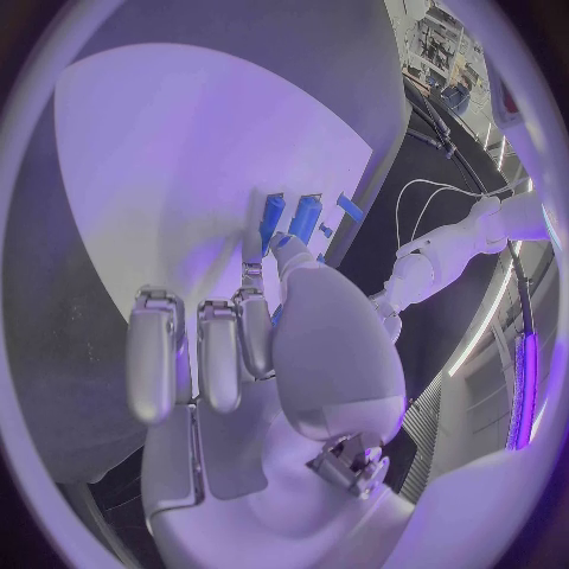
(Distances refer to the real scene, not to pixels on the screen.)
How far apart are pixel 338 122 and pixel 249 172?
4.53 inches

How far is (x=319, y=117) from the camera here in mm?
109

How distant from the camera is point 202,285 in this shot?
0.125 meters

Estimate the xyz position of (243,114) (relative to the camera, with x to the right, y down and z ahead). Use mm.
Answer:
(-20, -76, 70)

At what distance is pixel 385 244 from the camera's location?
24.65 inches

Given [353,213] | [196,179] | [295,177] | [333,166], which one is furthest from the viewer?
[353,213]

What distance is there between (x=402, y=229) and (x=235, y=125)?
29.30 inches

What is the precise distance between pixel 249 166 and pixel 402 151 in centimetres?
72.5

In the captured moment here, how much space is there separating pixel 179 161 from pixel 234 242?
0.070 m

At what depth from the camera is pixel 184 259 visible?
9.8cm

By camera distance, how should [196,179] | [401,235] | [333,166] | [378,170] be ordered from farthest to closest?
[401,235]
[378,170]
[333,166]
[196,179]

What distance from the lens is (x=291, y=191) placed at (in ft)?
0.466

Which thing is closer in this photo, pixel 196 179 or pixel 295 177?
pixel 196 179

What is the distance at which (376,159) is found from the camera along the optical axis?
0.287 meters

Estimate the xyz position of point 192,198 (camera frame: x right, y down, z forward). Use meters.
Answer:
(-0.049, -0.039, 0.079)

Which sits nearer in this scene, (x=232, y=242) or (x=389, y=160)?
(x=232, y=242)

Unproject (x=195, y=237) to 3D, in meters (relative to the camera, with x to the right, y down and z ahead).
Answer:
(-0.055, -0.024, 0.095)

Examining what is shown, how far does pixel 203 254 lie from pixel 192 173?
0.049 meters

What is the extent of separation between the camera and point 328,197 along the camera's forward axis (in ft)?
0.683

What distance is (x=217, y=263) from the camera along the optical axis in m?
0.126

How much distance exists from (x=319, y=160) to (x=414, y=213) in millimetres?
644

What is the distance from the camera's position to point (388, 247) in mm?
626

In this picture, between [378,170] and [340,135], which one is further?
[378,170]
